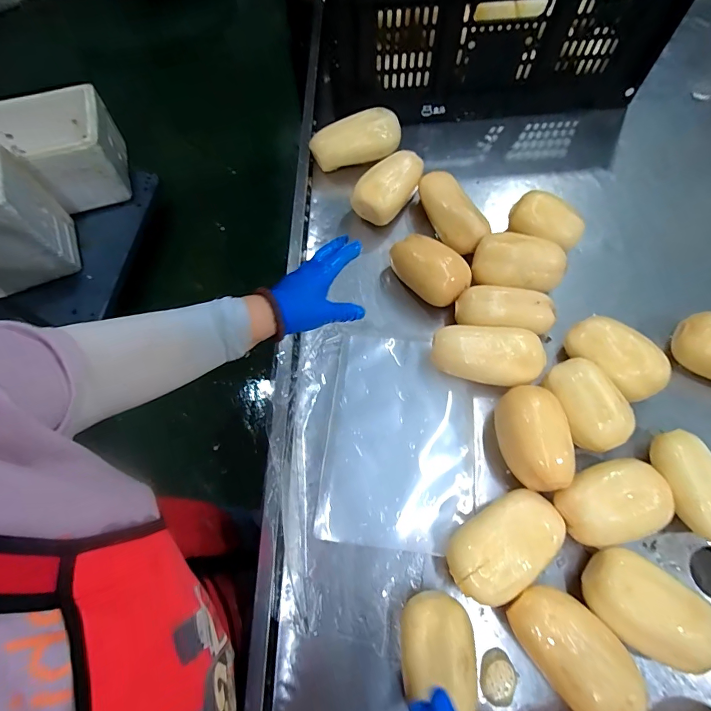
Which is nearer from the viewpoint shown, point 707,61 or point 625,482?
point 625,482

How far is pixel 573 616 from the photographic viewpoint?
418mm

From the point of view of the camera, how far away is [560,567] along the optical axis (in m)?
0.487

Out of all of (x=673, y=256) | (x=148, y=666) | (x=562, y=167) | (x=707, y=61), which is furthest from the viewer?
(x=707, y=61)

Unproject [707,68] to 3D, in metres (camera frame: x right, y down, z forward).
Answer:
(0.779, -0.634, 0.891)

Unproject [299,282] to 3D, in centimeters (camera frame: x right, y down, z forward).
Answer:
(-6.7, -8.8, 48.0)

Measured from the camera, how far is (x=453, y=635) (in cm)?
40.9

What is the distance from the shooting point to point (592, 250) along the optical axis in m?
0.679

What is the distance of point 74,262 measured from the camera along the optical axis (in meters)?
1.383

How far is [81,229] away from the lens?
1.501 metres

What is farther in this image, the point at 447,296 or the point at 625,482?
the point at 447,296

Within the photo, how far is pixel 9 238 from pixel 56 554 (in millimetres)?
1416

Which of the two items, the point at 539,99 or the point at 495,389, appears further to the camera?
the point at 539,99

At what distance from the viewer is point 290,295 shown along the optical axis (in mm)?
473

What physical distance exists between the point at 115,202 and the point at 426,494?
157.2 centimetres

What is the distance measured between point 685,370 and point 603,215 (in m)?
0.296

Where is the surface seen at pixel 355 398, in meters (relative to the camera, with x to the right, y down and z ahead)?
(0.000, 0.061, 0.578)

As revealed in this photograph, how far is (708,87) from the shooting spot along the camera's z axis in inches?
34.76

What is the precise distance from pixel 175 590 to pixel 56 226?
1.514 meters

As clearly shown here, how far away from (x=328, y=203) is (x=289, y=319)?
34.9 cm

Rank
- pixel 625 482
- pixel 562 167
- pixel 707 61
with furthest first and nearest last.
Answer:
pixel 707 61 > pixel 562 167 > pixel 625 482

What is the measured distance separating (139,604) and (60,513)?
0.224 feet

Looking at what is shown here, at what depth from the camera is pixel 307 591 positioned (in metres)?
0.480
